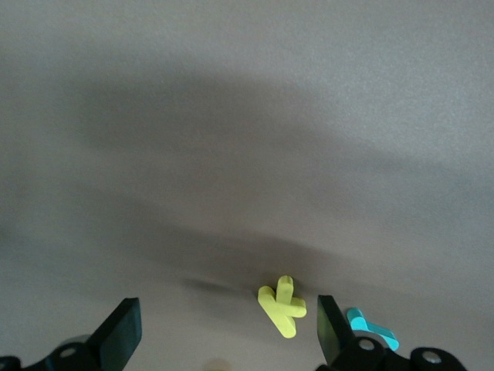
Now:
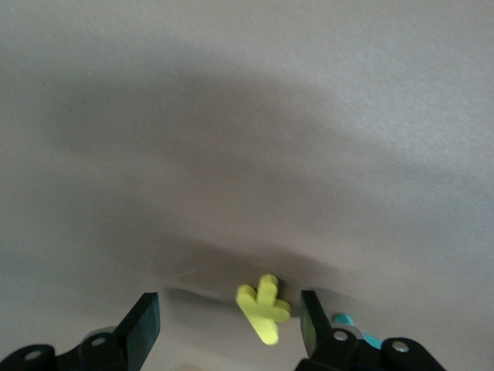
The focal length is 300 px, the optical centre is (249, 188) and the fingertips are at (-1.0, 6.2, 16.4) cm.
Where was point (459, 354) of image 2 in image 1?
[463, 340]
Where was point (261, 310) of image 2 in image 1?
[280, 308]
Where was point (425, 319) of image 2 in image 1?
[430, 309]
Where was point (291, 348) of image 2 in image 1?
[307, 340]
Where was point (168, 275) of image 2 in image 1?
[185, 268]
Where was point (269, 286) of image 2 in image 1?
[286, 286]
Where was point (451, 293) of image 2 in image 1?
[452, 285]
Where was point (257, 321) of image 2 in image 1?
[276, 318]
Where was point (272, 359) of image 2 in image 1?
[292, 350]
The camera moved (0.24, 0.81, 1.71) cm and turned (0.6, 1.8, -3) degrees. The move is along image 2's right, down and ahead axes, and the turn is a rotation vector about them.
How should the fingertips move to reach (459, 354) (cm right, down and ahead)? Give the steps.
In image 1: (463, 340)
Lens distortion: small
Without the rotation = (463, 340) rotated by (-0.6, -1.8, 3) degrees = (442, 351)
Parallax in x = 442 - 459 = -17 px
Pixels from centre = 442 - 249 = 193 px
Depth = (focal length · move right - pixels from centre · move ahead) / parallax = (300 · 0.24 - 193 · 1.71) / (-17) = (72 - 330.03) / (-17) = -258.03 / (-17) = 15.2 cm
Right of the camera ≈ 10.8 cm
Down from the camera ≈ 8.5 cm
Offset = (right, down, depth) - fingertips = (10.8, 8.5, 15.2) - (-1.0, 6.2, 16.4) = (11.8, 2.3, -1.2) cm
Between the fingers? no
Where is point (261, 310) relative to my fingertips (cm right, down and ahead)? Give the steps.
In image 1: (280, 308)
Lens distortion: small
Without the rotation = (280, 308) rotated by (-0.6, -1.8, 3) degrees = (264, 313)
Parallax in x = 264 - 261 = 3 px, too small to triangulate
Depth by eye ≈ 14.8 cm
Right of the camera = (x - centre x) · depth / focal length = (261 - 249) · 14.8 / 300 = 0.6 cm
Down from the camera = (y - centre y) · depth / focal length = (310 - 188) · 14.8 / 300 = 6.0 cm
Offset = (right, down, depth) - fingertips = (0.6, 6.0, 14.8) - (-1.0, 6.2, 16.4) = (1.6, -0.2, -1.6) cm
Between the fingers? yes
